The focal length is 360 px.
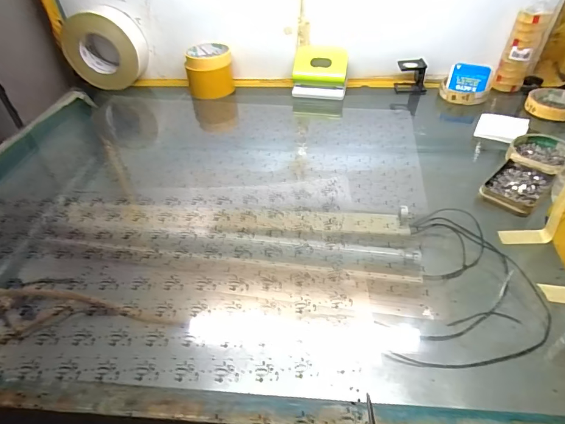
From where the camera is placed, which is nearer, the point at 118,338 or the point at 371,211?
the point at 118,338

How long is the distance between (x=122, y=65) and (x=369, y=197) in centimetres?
55.4

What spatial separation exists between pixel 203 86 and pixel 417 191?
44.8cm

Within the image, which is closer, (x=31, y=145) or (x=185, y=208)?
(x=185, y=208)

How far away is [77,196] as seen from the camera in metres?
0.483

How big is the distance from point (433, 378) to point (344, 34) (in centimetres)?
60.1

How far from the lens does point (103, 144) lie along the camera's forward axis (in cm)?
81.7

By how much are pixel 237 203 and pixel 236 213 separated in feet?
0.068

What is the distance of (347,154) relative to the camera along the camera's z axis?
533 mm

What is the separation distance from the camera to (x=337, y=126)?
599 mm

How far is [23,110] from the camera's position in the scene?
0.918 m

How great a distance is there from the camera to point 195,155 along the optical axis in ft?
1.777

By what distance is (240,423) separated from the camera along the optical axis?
0.273 meters

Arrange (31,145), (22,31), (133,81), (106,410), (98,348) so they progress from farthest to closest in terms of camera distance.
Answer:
(22,31) > (133,81) > (31,145) > (98,348) > (106,410)

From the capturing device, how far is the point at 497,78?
67.5 centimetres

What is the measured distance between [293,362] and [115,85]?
2.169ft

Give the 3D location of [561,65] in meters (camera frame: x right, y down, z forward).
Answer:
(0.538, -0.283, 0.691)

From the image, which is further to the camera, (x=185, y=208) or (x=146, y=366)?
(x=185, y=208)

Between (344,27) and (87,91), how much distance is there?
533mm

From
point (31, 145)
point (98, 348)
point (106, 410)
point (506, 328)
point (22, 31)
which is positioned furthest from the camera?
point (22, 31)

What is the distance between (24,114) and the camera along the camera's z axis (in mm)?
923

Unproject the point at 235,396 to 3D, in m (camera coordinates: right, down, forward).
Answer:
(-0.037, 0.146, 0.283)

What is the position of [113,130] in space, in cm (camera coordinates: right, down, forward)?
(-38.1, -18.5, 80.7)
